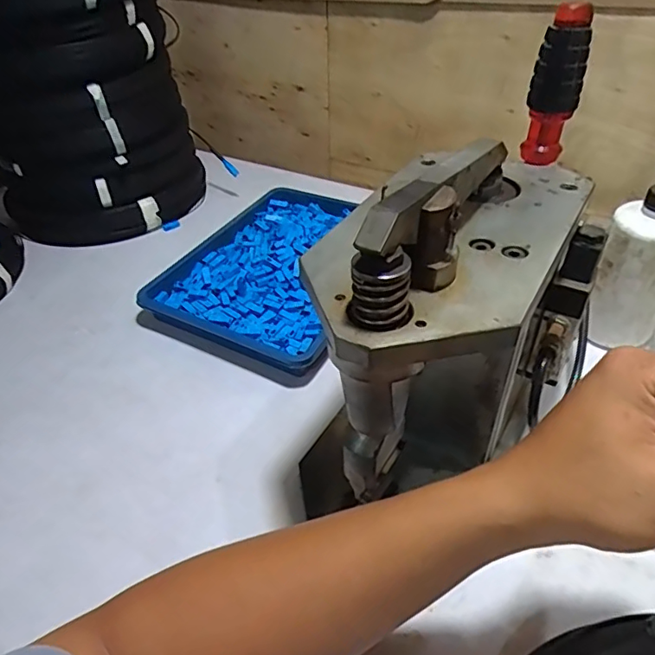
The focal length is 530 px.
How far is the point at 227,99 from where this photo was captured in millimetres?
1042

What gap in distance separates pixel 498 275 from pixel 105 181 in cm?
59.2

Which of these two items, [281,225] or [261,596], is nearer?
[261,596]

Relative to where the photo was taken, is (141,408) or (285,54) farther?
(285,54)

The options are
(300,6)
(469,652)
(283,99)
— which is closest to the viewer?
(469,652)

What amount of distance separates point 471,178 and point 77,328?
0.491 meters

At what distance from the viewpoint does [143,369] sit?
22.61 inches

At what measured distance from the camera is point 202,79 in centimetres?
105.2

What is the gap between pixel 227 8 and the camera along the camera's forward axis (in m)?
0.947

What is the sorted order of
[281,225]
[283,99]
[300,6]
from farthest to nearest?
[283,99], [300,6], [281,225]

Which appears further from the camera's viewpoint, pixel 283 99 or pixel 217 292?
pixel 283 99

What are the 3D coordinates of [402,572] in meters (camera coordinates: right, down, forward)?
(0.036, 0.119, 0.259)

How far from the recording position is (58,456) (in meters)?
0.481

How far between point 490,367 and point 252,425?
0.233 m

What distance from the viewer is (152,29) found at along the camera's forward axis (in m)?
0.678

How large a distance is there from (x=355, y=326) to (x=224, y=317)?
350mm

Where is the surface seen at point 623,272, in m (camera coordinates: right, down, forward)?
(0.276, -0.052, 0.517)

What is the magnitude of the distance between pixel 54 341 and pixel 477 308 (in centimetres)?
50.6

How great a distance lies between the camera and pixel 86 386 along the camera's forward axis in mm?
553

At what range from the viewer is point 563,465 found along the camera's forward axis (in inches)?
9.30

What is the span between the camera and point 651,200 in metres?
0.499

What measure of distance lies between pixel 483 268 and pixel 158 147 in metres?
0.595

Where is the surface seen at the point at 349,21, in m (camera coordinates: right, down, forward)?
(0.034, -0.482, 0.843)
